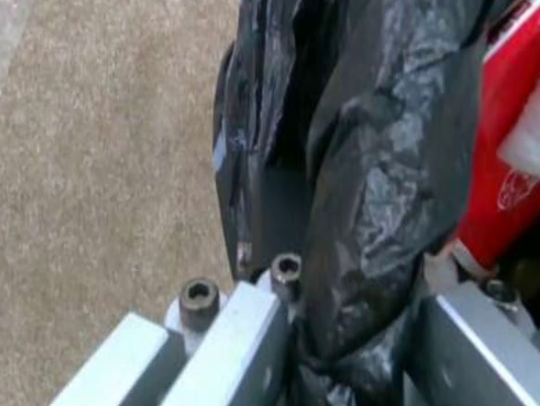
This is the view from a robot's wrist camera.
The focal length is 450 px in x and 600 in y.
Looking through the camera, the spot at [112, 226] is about 362 millimeters away.
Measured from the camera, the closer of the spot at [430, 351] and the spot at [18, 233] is the spot at [430, 351].
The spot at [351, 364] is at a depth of 85 millimeters.
